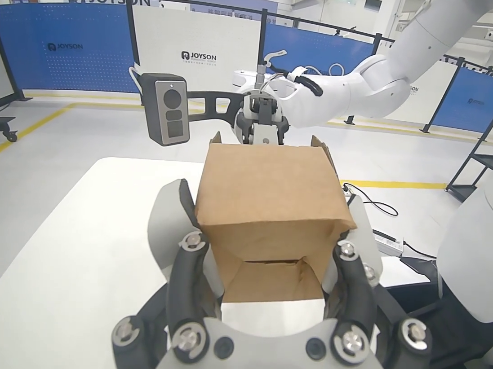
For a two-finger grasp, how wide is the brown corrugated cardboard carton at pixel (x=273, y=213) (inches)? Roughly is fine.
3 in
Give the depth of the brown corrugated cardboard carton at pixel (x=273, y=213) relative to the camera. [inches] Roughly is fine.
4 in
